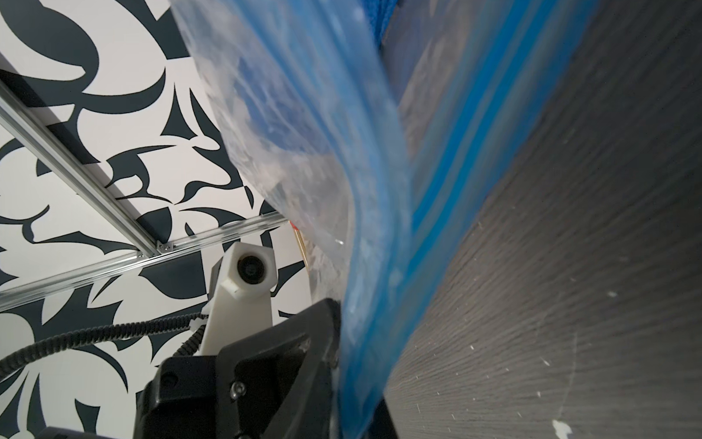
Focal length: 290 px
Am I right that the surface at (28, 154) is closer to the camera than the surface at (632, 386), or not? Answer: no
How far does the surface at (219, 335) lie from the point of view of this shot? Answer: 17.4 cm
Quick one: depth of the surface at (223, 398)? Answer: 13.4 cm
Of the two, the surface at (577, 98) and the surface at (260, 345), which is closest to the camera? Answer: the surface at (577, 98)
How far is the surface at (575, 149) from me, looking through this camera? Answer: 8.4 cm
